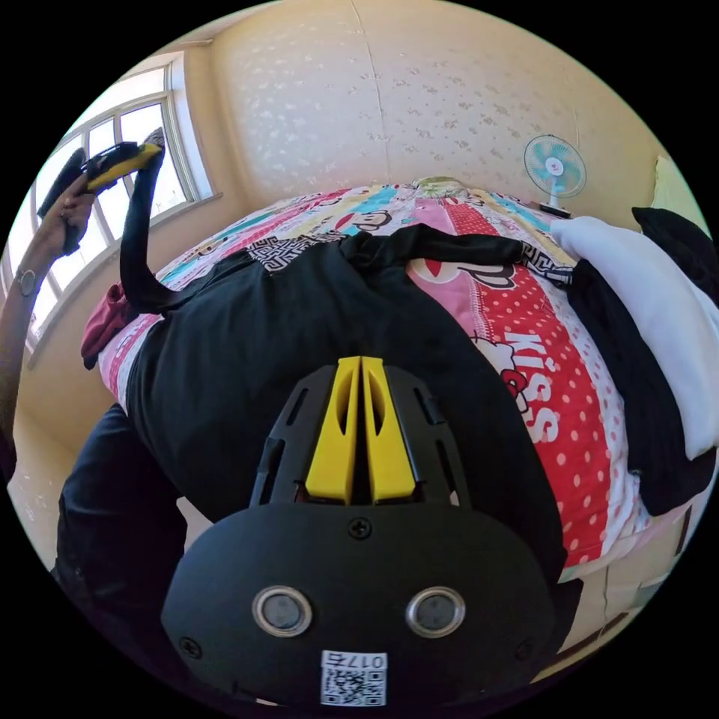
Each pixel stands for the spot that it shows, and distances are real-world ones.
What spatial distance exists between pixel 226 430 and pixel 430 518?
0.493 feet

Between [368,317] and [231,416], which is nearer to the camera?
[231,416]

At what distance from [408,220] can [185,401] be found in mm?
602

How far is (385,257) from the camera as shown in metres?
0.27

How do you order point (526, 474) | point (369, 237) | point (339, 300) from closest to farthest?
point (526, 474)
point (339, 300)
point (369, 237)

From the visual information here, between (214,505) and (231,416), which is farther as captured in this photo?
(231,416)

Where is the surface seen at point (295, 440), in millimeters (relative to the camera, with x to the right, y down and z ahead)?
(-23, 28, 72)

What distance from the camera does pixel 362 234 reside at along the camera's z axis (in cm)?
31.3

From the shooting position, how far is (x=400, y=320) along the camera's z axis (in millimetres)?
186

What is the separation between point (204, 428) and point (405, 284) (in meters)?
0.24

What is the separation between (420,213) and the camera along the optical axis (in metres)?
0.53

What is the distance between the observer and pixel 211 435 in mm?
134

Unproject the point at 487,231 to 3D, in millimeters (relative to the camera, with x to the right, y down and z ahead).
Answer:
(299, -310, 376)

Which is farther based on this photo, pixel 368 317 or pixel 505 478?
pixel 368 317

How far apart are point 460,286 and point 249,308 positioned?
0.27 meters

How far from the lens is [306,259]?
12.23 inches

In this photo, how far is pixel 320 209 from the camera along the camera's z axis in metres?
0.71

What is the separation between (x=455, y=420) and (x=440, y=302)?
0.14 metres

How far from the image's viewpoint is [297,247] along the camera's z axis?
1.179 feet

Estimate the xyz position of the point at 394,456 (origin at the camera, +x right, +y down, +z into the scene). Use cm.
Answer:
(1.2, 3.2, 6.8)

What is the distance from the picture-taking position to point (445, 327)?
172 mm

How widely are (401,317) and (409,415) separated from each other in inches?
5.00

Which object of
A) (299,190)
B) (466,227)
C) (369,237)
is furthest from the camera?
(299,190)
